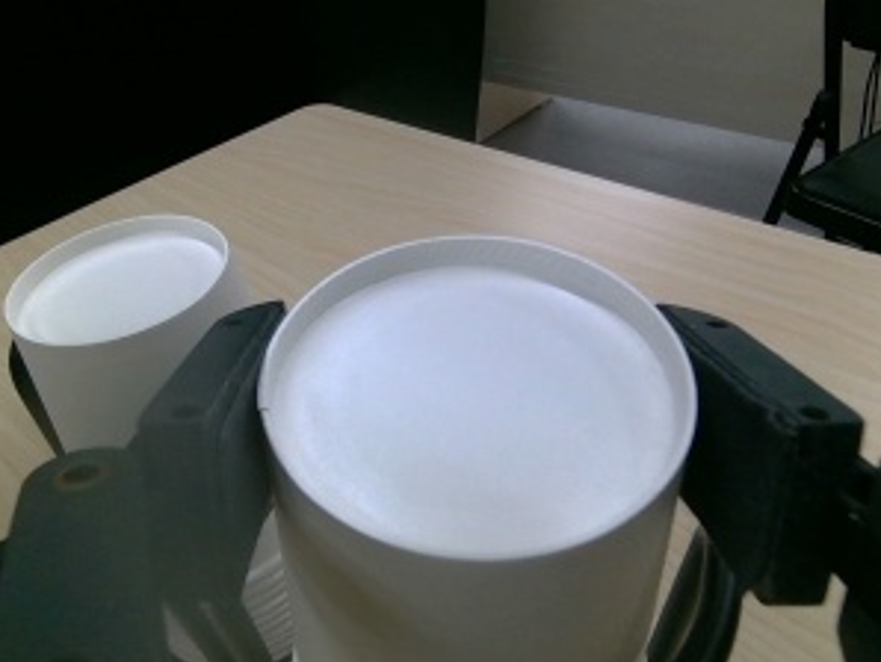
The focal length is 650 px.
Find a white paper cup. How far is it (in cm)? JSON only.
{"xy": [477, 406], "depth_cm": 8.4}
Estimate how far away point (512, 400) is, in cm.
8.4
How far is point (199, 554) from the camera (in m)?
0.072
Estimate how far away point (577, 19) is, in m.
1.618
